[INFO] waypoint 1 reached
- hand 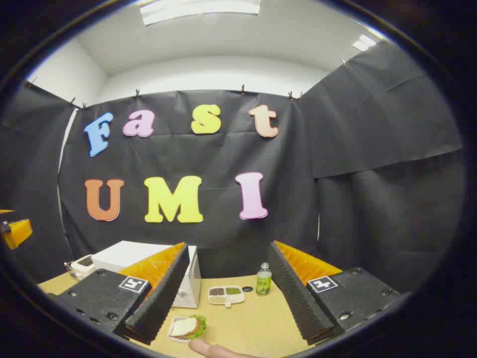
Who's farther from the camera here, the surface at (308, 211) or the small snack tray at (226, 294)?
The surface at (308, 211).
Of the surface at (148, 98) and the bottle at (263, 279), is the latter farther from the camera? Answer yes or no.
No.
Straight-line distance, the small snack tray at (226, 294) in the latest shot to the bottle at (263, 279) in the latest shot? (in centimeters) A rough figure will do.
~21cm.
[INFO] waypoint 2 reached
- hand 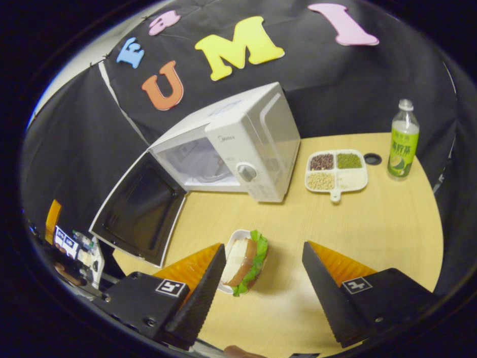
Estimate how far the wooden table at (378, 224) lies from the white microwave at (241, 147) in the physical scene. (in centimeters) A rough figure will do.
~32cm.
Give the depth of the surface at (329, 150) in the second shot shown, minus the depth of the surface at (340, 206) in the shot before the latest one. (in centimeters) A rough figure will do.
-26cm.
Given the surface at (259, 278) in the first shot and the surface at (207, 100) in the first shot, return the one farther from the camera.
The surface at (207, 100) in the first shot.
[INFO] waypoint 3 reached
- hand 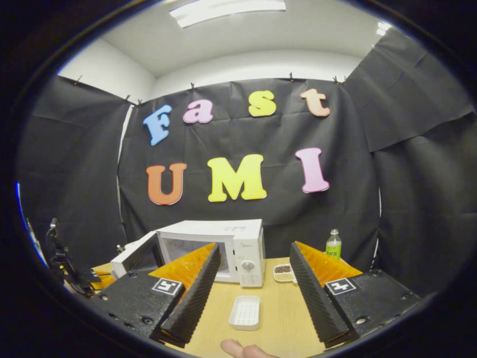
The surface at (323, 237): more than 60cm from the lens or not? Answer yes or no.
Yes.
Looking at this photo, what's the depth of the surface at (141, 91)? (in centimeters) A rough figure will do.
~134cm.
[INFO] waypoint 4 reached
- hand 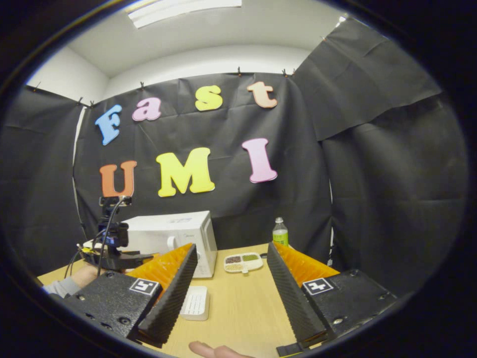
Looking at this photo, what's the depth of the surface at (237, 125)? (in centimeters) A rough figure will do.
~94cm.
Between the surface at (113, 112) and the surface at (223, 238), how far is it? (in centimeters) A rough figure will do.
~129cm.
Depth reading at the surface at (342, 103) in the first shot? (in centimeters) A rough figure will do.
~63cm.
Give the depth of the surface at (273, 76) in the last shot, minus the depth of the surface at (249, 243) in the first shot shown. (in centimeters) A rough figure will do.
13cm.
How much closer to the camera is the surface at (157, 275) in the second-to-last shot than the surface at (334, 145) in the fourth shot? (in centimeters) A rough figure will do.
68cm.
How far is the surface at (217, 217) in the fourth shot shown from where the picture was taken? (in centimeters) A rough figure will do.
~88cm.
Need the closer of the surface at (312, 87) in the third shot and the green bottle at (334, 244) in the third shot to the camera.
The green bottle at (334, 244) in the third shot.
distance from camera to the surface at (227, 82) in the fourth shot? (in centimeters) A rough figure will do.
~98cm.
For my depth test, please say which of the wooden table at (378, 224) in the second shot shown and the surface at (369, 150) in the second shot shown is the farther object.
The surface at (369, 150) in the second shot shown.
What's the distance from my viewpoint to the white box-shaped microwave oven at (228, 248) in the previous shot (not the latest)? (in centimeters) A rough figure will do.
~50cm.
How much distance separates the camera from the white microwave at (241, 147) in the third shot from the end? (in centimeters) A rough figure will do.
~28cm.
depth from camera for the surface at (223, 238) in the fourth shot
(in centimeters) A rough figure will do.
~87cm.
